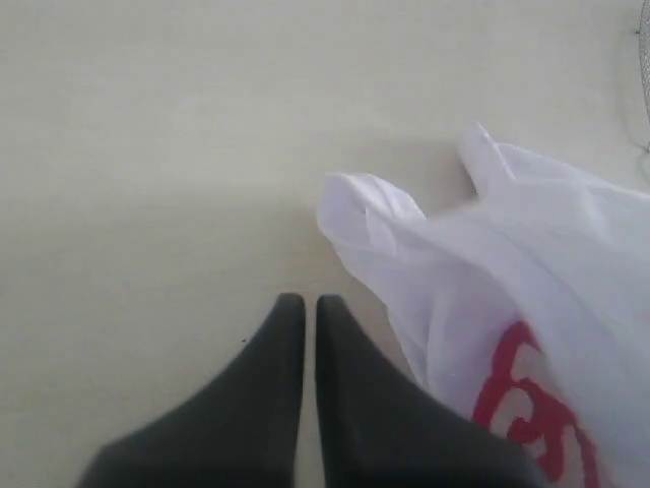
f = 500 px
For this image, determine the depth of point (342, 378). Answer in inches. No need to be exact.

3 inches from the camera.

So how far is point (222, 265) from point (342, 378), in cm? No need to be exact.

About 19 centimeters.

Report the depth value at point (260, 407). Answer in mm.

I'd estimate 66 millimeters.

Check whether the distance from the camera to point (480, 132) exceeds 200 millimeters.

yes

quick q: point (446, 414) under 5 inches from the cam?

yes

